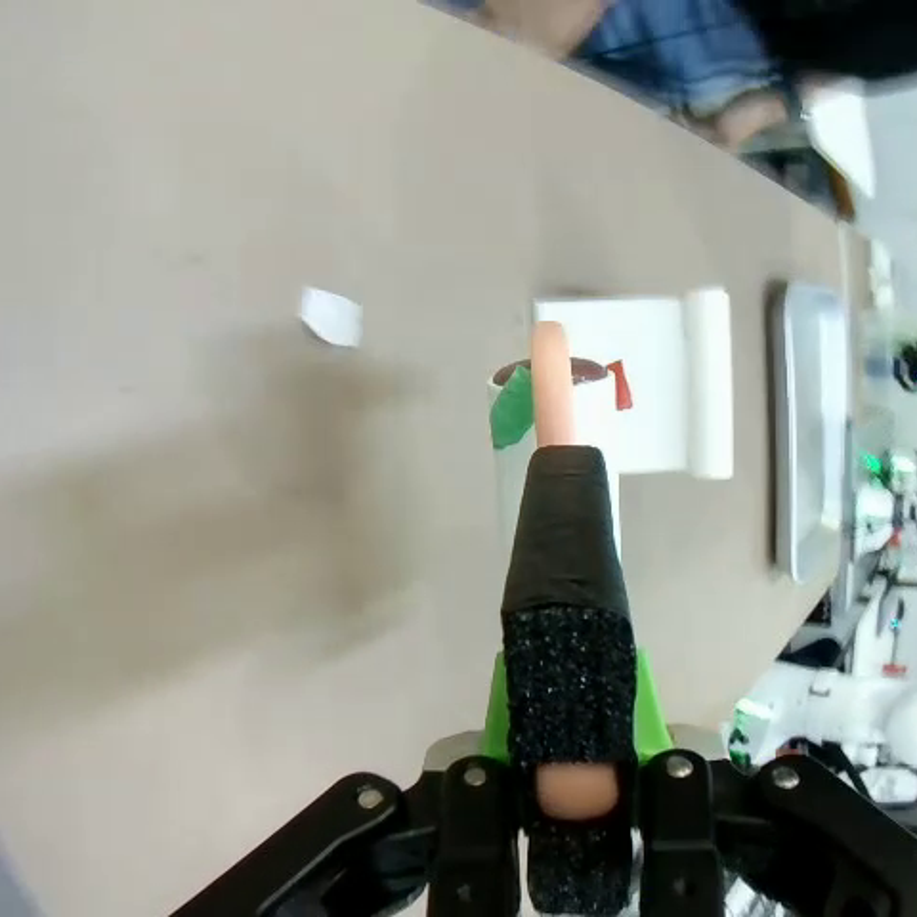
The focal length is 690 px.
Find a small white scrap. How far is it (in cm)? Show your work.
Position in the image: (329, 316)
Endpoints: (324, 342), (336, 295)
Size in pixels = sqrt((336 - 324)^2 + (342 - 295)^2) = 49 px
Physical size ≈ 2.1 cm
Distance from the camera = focal length * physical size / size in pixels = 690 * 2.1 / 49 = 29.6 cm
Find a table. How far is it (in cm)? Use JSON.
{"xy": [155, 440], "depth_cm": 22.7}
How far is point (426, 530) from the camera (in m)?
0.34
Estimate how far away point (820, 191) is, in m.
3.13
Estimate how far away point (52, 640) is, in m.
0.20
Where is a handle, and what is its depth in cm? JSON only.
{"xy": [553, 373], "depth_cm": 19.1}
